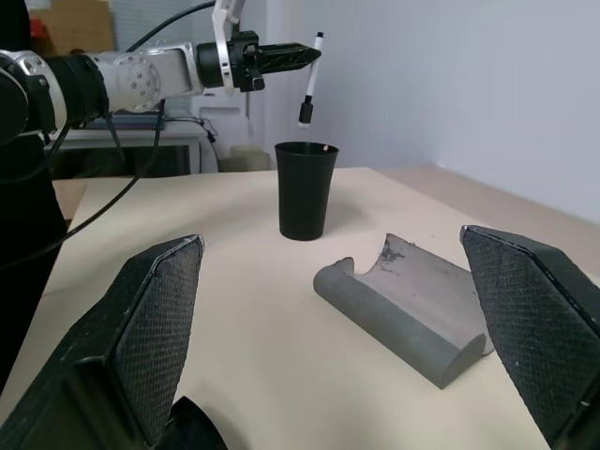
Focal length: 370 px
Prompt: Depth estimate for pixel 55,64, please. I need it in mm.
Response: About 318 millimeters from the camera.

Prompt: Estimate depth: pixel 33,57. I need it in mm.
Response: Somewhere near 299 millimeters.

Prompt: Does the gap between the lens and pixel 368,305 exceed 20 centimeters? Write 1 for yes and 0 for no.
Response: 1

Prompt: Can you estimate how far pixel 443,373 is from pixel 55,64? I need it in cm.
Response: About 40.1 centimeters apart.

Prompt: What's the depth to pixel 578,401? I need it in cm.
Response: Roughly 6.1 centimeters from the viewpoint.

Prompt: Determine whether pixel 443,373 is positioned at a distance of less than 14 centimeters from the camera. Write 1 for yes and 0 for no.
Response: 0

